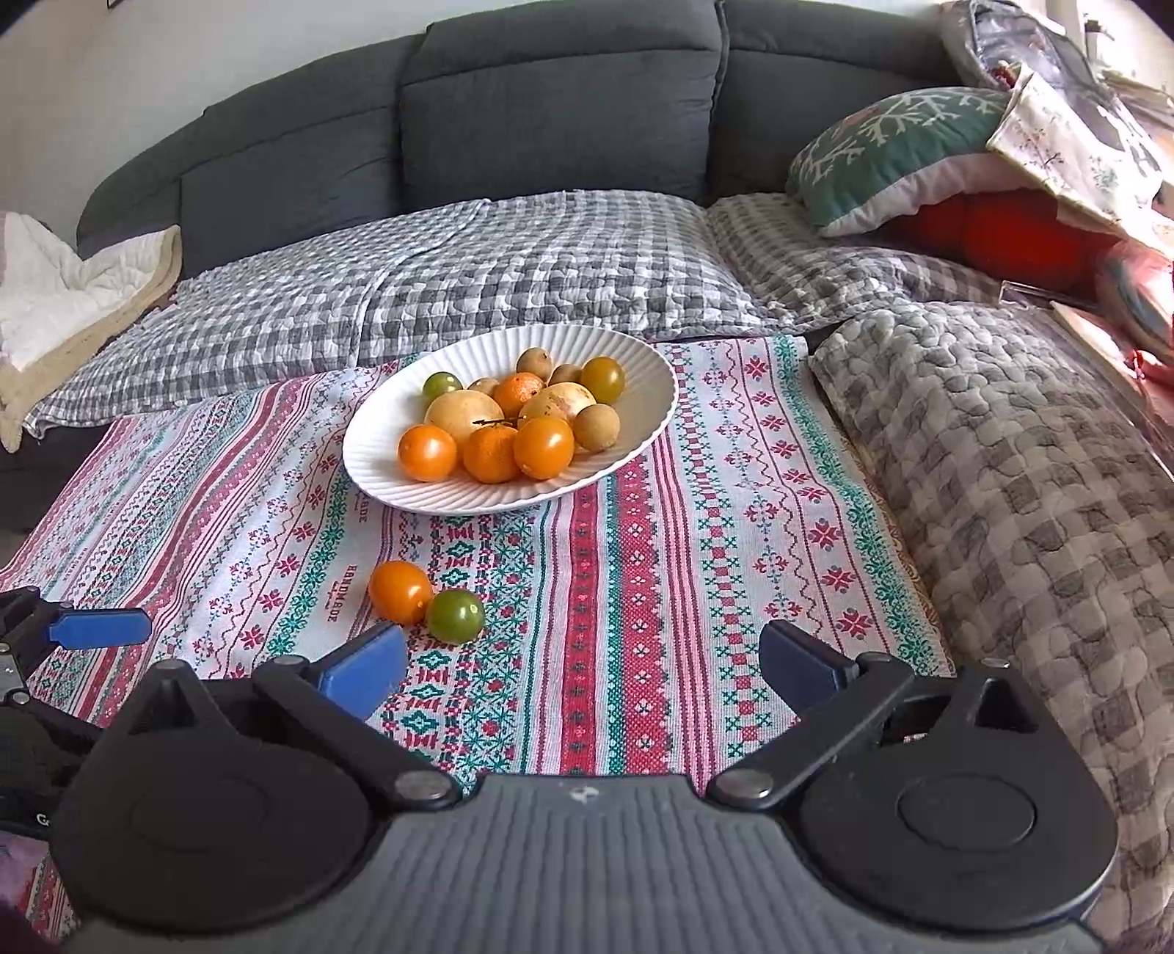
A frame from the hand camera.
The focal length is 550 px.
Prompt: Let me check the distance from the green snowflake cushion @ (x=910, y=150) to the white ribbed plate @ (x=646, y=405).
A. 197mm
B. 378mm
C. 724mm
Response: B

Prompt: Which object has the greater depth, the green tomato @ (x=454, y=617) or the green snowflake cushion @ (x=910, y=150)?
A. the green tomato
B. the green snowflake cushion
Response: B

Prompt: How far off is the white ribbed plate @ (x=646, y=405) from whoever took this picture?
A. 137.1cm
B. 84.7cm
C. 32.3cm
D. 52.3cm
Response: C

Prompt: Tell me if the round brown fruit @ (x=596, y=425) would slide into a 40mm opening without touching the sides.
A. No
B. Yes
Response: B

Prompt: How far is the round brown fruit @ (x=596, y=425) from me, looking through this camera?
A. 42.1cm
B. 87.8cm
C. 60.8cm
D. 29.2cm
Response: D

